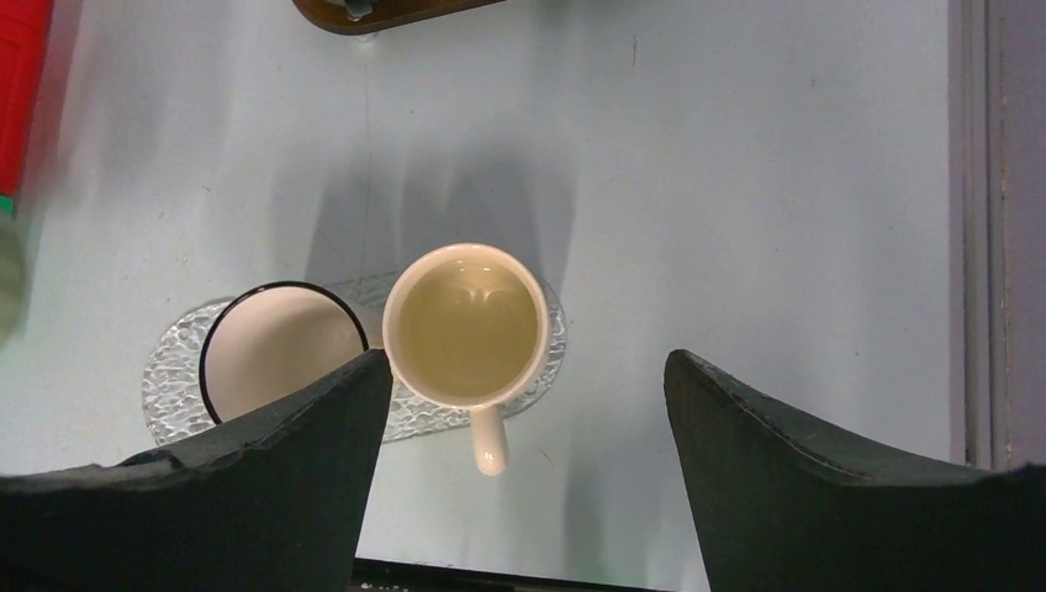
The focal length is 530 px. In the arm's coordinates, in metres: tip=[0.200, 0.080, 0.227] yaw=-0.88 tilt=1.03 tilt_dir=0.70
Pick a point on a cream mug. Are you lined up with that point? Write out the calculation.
Cream mug: at (466, 307)
Going straight down, the gripper lands at: (533, 366)
Offset right in the picture ~ -0.047 m
Offset up in the picture ~ 0.041 m
Picture right, in the arm's axes = (cos(yaw), sin(yaw)) = (cos(-0.88), sin(-0.88)) = (0.637, -0.771)
Picture up, in the arm's axes = (-sin(yaw), cos(yaw)) = (0.771, 0.637)
Move = offset right * picture right + offset up * picture up = -0.047 * (0.637, -0.771) + 0.041 * (0.771, 0.637) = (0.002, 0.062) m
New position = tip + move = (0.200, 0.080) + (0.002, 0.062) = (0.202, 0.142) m
Distance to move = sqrt(0.002**2 + 0.062**2) = 0.062 m
Lined up (within 0.02 m)? 0.062 >= 0.02, so no
